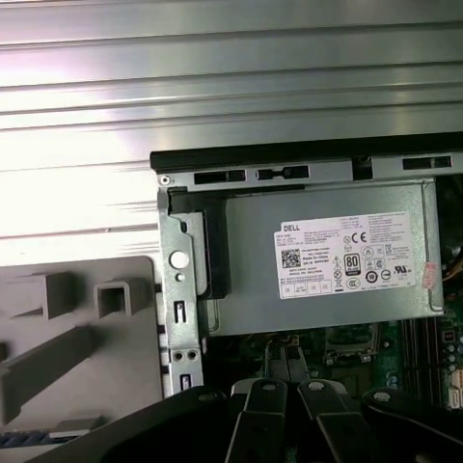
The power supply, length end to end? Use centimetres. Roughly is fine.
12 cm.

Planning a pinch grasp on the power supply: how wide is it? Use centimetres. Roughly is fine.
8 cm.

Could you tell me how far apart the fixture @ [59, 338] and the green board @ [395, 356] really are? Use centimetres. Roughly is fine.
30 cm.

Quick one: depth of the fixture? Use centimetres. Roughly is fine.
32 cm.

